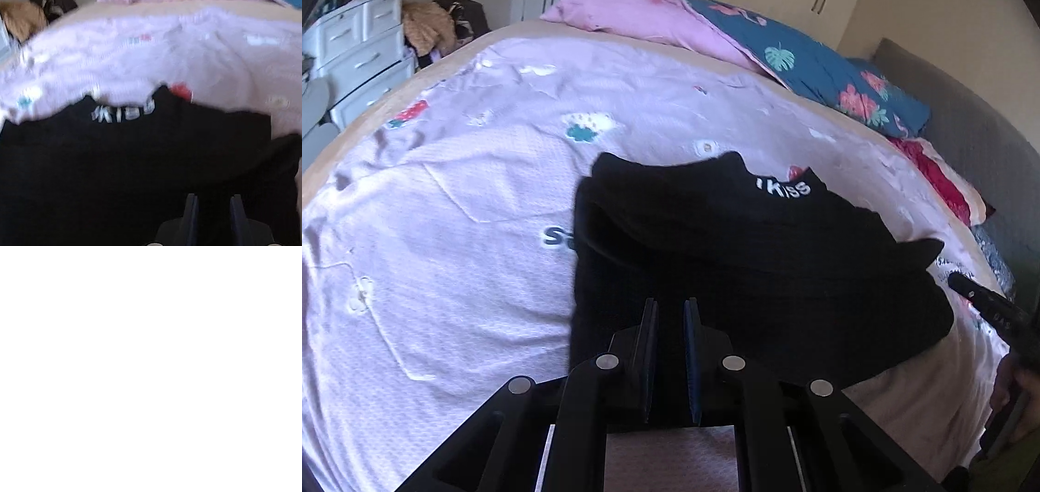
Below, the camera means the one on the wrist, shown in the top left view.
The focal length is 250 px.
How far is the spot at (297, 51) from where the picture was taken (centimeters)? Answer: 38.2 centimeters
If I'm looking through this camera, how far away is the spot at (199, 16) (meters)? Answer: 0.629 meters
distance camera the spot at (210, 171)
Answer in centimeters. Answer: 21.7 centimeters
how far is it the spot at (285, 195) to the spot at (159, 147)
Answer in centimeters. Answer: 13.9 centimeters
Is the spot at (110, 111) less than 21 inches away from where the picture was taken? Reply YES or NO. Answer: YES
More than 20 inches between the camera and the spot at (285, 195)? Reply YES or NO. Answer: NO
